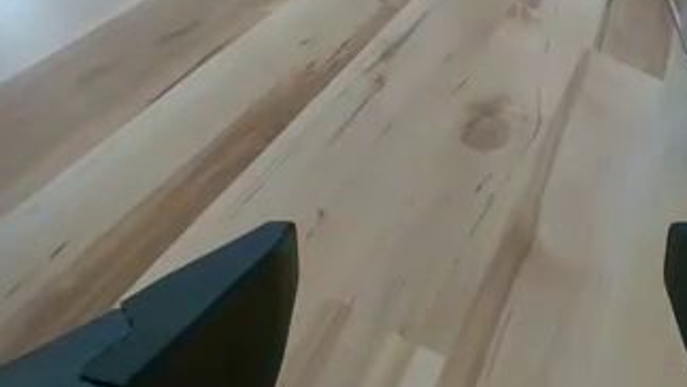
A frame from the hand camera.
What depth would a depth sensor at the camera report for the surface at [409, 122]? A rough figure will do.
The distance between the lens and the surface at [409, 122] is 271 mm.
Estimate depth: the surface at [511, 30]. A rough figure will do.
Seen from the camera, the surface at [511, 30] lies at a depth of 334 mm.
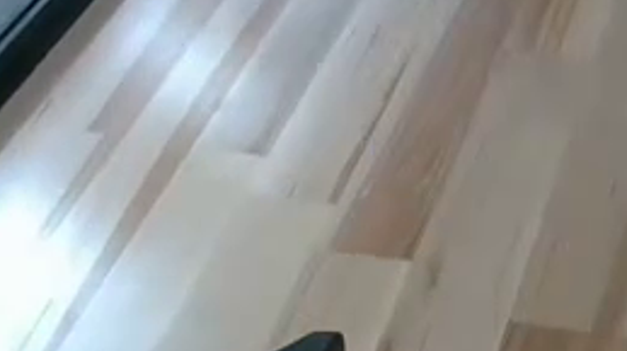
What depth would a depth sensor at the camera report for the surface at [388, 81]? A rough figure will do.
The distance between the lens and the surface at [388, 81] is 371 mm.
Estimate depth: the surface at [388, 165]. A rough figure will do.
Seen from the camera, the surface at [388, 165] lies at a depth of 335 mm.
